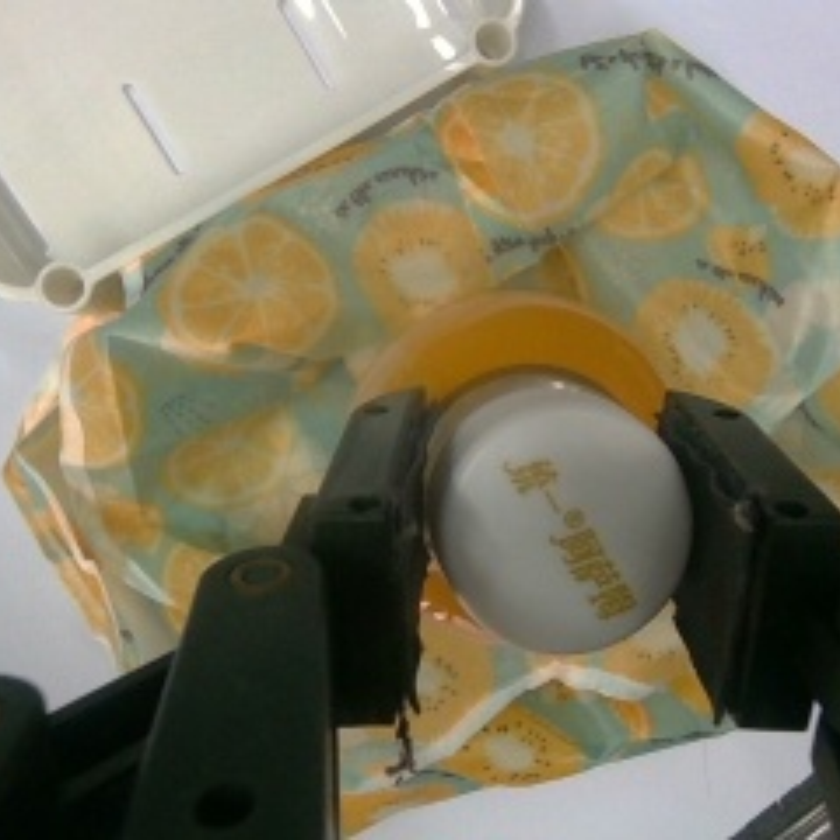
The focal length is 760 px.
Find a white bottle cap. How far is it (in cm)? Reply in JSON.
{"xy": [558, 505], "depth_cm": 8.6}
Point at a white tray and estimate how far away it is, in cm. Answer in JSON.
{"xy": [75, 120], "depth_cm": 26.6}
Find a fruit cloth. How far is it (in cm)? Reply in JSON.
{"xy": [596, 183], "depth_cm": 23.8}
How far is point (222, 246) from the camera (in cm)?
21.0
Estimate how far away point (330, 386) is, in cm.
27.4
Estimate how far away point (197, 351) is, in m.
0.204
